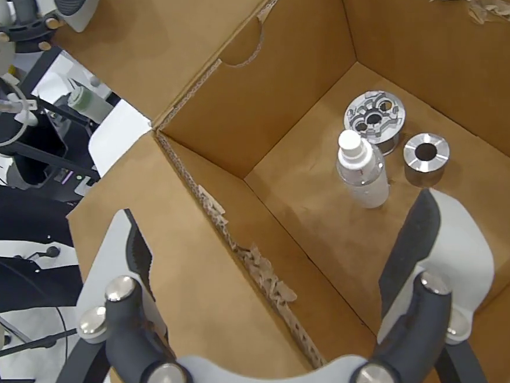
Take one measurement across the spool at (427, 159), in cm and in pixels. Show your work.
Actual span ≈ 3.9 cm
Edges: (404, 159), (448, 159)
Span in the image = 448 − 404 = 44 px
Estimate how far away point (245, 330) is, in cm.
17.6
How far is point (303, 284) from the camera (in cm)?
25.5
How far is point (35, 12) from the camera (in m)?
0.197
